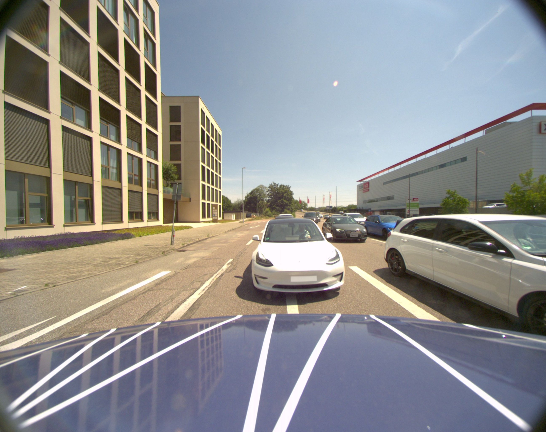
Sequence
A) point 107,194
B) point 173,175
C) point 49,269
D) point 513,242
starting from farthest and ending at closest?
point 173,175 → point 107,194 → point 49,269 → point 513,242

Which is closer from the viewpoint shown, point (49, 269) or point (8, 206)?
point (49, 269)

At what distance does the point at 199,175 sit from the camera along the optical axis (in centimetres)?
3501

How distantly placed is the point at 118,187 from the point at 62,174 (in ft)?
14.8

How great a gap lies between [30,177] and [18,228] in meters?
2.94

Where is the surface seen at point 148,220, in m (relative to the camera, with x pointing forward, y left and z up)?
(21.12, 13.84, -0.28)

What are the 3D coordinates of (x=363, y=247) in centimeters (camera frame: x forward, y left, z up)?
(935, -433, -141)

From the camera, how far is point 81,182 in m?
13.8

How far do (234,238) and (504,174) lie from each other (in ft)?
274

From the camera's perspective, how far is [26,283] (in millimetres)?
5160

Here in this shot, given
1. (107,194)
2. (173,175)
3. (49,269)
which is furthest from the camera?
(173,175)

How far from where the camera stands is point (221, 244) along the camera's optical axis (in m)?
11.9

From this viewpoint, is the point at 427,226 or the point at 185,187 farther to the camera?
the point at 185,187

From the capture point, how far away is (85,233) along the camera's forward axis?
551 inches

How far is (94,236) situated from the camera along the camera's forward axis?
1221 centimetres

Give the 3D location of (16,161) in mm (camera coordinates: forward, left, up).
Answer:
(10554, 14189, 3125)

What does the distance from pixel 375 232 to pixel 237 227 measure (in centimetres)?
1752

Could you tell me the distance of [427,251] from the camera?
3.55 meters

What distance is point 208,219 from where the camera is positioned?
38940 mm

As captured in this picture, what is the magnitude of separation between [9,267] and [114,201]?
1181 centimetres

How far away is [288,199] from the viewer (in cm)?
7623

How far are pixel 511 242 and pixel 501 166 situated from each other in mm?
85253

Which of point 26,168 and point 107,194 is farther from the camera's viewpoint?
point 107,194
